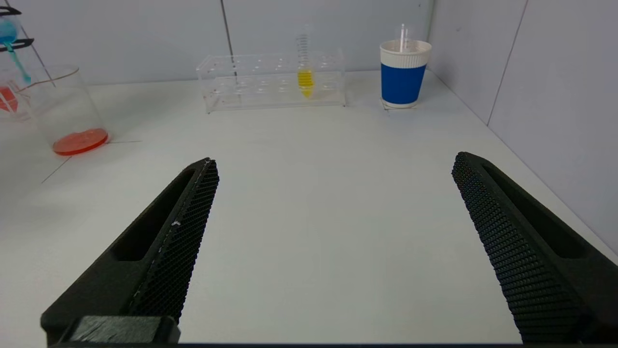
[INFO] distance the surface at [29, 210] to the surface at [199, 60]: 42.5 centimeters
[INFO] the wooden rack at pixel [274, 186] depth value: not in view
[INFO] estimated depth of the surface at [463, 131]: 44.5 centimeters
